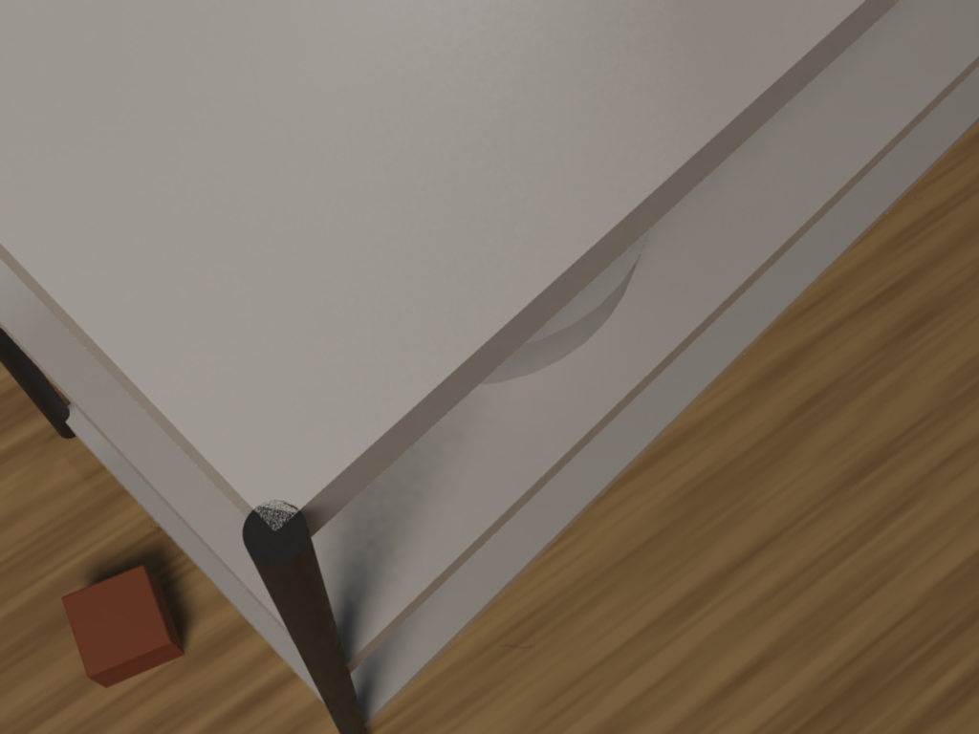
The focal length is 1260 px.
I need to know: is point (829, 235) nearer the camera than the block at pixel (122, 626) is? Answer in JSON.
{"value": false}

Work out which of point (173, 245) and point (131, 404) is closer to the camera. Answer in JSON.
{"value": "point (173, 245)"}

Distance of point (464, 627) from the lens (meters)? Answer in JSON.
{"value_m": 0.464}

